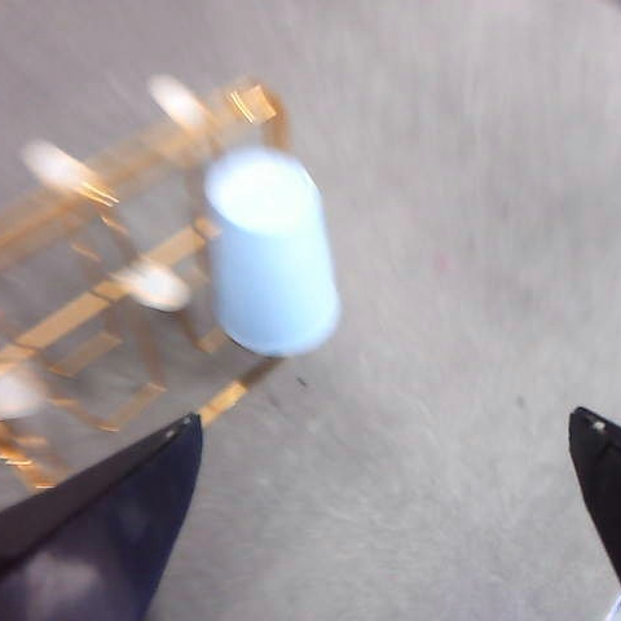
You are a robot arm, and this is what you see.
To center on the rack at (95, 312), the arm must translate left.
To grasp the inverted cup at (271, 250), the jaws have to slide left.
Counting only the direction the gripper points, the rack at (95, 312) is ahead of the jaw tips by 11.6 in.
The approach-axis offset between the TCP and the inverted cup at (271, 250) is 7.9 in.
